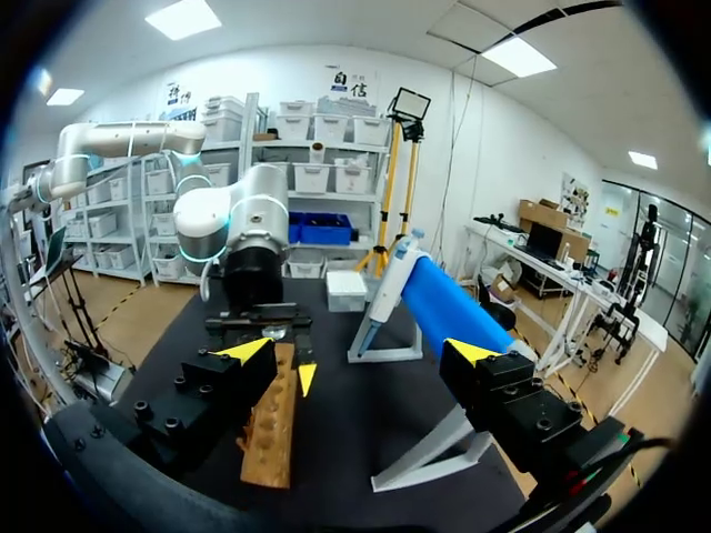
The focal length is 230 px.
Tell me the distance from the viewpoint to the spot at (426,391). 390 mm.
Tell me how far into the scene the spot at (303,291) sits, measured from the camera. 721 mm.
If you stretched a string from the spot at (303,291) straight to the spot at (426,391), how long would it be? 476 mm.
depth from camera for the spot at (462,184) 2503 mm.
